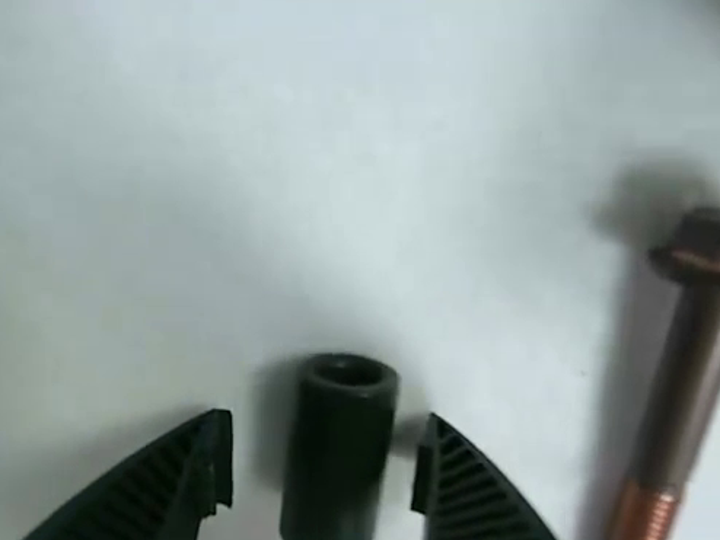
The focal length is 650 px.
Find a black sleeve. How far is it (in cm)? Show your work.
Location: (338, 454)
Edges: (288, 451), (384, 464)
Span in pixels = sqrt((384 - 288)**2 + (464 - 451)**2) = 97 px
Actual span ~ 1.8 cm
Depth = focal length * actual span / span in pixels = 650 * 1.8 / 97 = 12.1 cm
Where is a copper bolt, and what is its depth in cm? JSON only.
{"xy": [669, 473], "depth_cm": 12.2}
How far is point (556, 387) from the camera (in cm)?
12.8
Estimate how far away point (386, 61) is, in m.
0.108
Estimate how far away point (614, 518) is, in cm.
13.3
